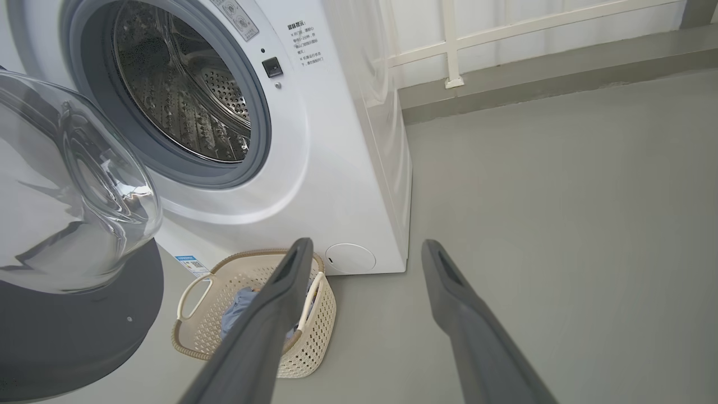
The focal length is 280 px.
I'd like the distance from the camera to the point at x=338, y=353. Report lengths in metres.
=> 0.510 m.
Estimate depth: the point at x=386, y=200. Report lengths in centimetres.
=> 47.0 cm.
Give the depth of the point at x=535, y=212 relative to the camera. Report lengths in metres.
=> 0.612 m.
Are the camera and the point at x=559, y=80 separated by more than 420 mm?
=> Yes.
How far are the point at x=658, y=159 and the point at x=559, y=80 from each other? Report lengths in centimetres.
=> 45.7 cm.
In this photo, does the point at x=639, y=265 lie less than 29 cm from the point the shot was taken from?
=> No.
